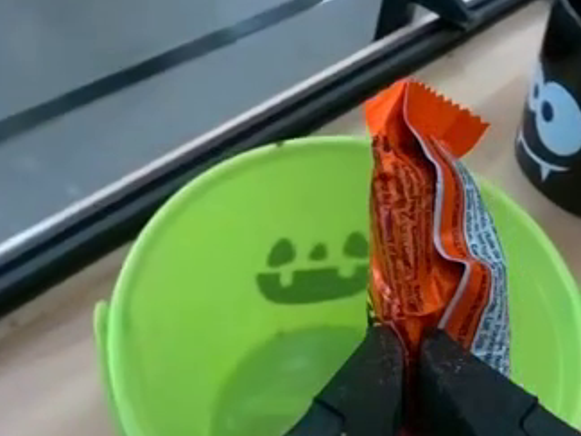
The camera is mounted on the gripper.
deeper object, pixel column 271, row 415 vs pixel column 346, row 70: pixel column 346, row 70
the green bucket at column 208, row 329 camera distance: 24.5cm
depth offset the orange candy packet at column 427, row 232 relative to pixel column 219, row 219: -10.8cm
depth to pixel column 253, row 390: 27.3cm
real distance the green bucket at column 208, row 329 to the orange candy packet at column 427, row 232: 15.4cm
